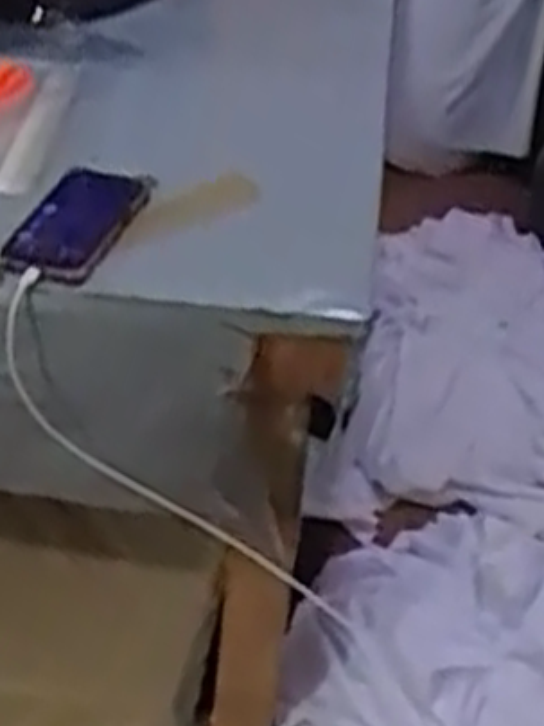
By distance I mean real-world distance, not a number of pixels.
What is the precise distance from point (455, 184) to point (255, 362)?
5.866ft

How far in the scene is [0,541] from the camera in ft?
5.66

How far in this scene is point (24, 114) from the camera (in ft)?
4.38

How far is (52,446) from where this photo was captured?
3.909 feet

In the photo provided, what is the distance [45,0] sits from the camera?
1.56 meters

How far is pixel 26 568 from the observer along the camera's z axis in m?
1.71

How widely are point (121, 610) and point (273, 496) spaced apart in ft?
1.59

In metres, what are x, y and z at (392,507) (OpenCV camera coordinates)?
(0.173, 0.209, 2.015)

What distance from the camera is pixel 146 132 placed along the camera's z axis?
150.6 centimetres

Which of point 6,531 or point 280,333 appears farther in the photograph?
point 6,531

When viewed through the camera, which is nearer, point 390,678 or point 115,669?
point 390,678

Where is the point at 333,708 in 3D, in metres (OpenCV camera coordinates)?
(0.069, 0.387, 1.540)

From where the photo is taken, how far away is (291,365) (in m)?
1.15

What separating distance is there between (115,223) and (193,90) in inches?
14.23

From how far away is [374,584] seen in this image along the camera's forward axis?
66.42 inches

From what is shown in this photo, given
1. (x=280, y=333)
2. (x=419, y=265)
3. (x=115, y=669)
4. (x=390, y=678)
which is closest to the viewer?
(x=280, y=333)

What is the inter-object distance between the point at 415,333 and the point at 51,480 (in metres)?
1.02

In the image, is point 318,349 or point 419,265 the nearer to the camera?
point 318,349

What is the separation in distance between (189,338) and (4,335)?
15.2 cm

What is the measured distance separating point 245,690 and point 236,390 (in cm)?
56.4

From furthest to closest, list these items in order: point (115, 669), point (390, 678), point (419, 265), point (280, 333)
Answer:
1. point (419, 265)
2. point (115, 669)
3. point (390, 678)
4. point (280, 333)

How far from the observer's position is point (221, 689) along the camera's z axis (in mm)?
1598

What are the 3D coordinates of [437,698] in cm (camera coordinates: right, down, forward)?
(17.8, 35.9, 148.2)
